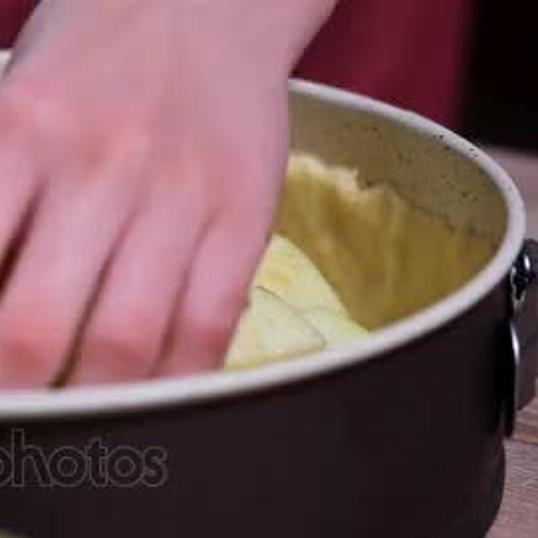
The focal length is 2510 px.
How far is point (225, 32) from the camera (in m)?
0.602
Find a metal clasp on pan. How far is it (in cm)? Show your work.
Pixel: (527, 328)
Edges: (511, 435), (535, 241)
Size in pixels = √((535 - 511)² + (435 - 241)²) = 195 px
Actual size ≈ 4.7 cm
Distance from the camera = focal length × actual size / size in pixels = 2510 × 4.7 / 195 = 60.5 cm
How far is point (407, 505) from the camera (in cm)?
57.0
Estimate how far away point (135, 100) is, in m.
0.578
